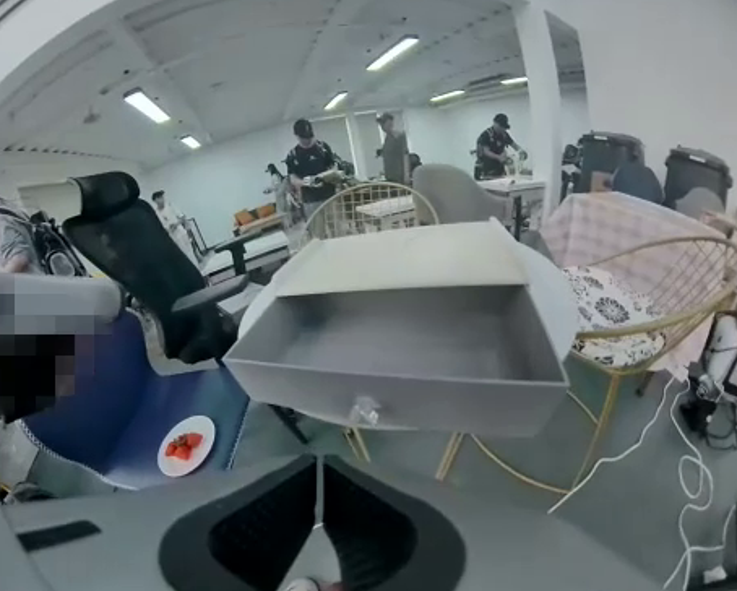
> How far away from the viewer does the spot at column 104, row 241 sit in millimeters? Tell me briefly.
549 mm from the camera.
> Need the camera-distance difference: the spot at column 221, row 271 minus the spot at column 494, row 223. In millimeters, please. Tell me briefly.
By about 1174 mm.
> Say which is nearer to the lens: the spot at column 500, row 205 or the spot at column 426, row 317. Tell me briefly.
The spot at column 426, row 317 is the nearer one.
> Would the spot at column 526, row 207 be farther from the viewpoint than the spot at column 190, row 156?
Nope.
